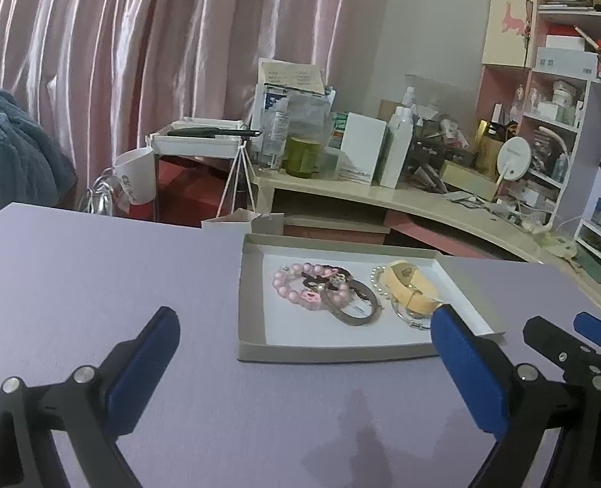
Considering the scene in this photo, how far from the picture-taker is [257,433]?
19.1 centimetres

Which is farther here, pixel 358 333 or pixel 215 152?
pixel 215 152

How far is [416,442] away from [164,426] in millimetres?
193

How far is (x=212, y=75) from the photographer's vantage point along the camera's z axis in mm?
850

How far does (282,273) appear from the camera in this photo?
1.204 feet

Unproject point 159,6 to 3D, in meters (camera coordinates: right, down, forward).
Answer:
(-0.462, -0.753, 0.683)

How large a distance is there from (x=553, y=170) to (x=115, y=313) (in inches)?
47.22

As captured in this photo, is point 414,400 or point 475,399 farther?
point 414,400

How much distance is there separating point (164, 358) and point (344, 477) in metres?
0.165

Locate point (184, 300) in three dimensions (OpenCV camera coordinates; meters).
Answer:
(-0.121, 0.061, 0.302)

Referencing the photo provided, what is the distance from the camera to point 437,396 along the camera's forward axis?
9.42 inches

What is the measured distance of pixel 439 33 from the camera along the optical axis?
3.053ft

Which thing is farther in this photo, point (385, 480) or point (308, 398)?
point (308, 398)

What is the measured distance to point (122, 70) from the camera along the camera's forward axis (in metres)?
0.740

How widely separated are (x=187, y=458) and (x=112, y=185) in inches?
33.49

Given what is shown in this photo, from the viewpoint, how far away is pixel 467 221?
75.7cm

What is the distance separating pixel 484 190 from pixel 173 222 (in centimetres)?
100.7

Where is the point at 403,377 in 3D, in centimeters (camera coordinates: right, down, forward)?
(9.6, 12.8, 26.0)

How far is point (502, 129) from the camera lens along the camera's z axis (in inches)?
37.88

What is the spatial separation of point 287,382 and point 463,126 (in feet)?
4.087

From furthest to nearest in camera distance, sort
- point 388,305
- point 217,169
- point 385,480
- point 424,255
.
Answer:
1. point 217,169
2. point 424,255
3. point 388,305
4. point 385,480

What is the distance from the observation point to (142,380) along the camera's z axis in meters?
0.077

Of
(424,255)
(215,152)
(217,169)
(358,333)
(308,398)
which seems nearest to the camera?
(308,398)
